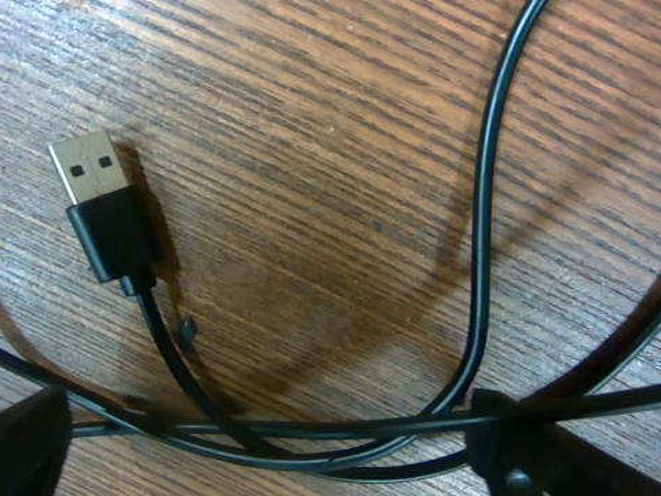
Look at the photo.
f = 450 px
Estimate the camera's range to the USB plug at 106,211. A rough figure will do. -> The USB plug at 106,211 sits about 9 centimeters away.
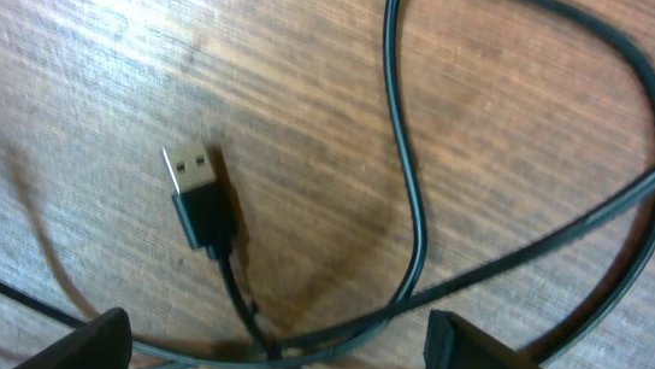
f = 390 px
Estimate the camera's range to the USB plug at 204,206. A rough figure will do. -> The USB plug at 204,206 sits about 11 centimeters away.
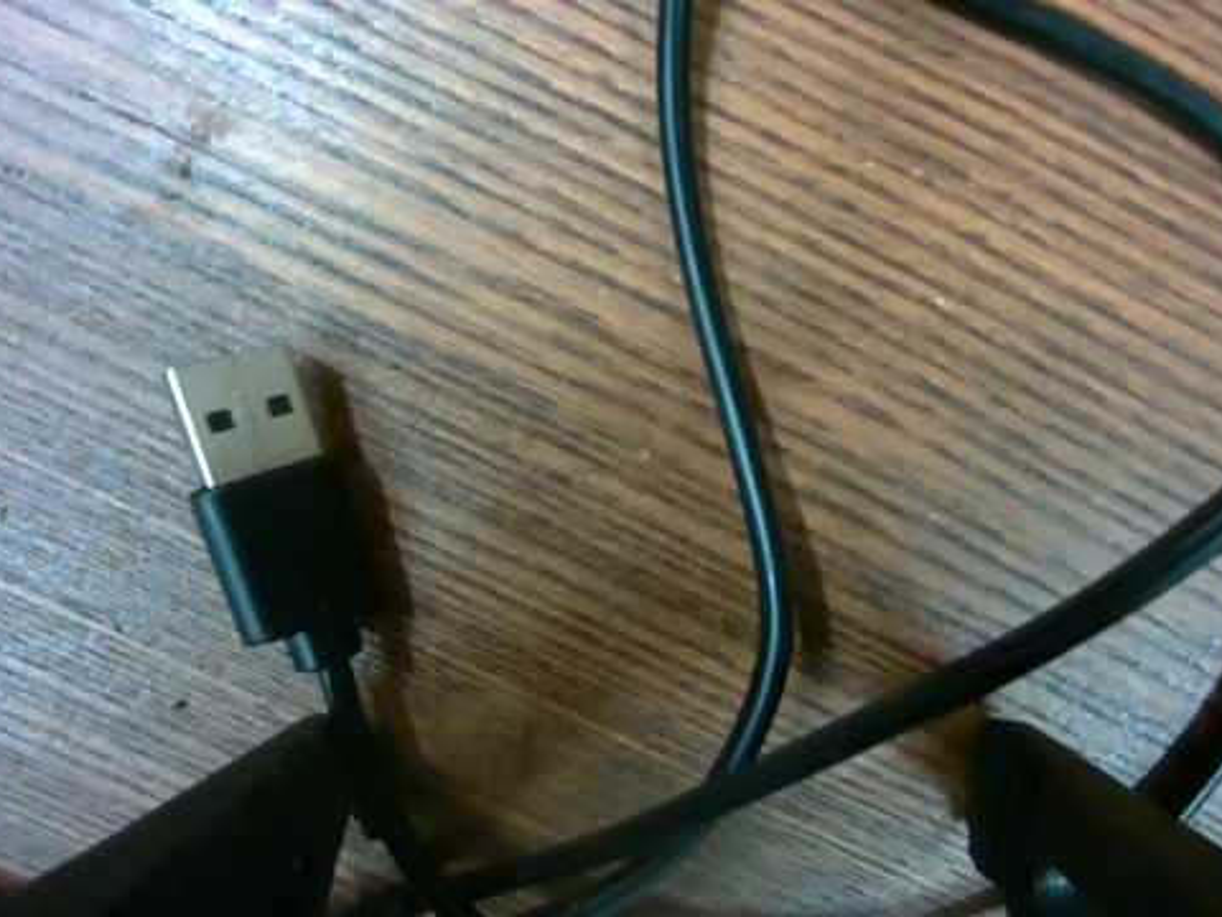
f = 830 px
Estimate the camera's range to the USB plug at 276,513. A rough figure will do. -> The USB plug at 276,513 sits about 9 centimeters away.
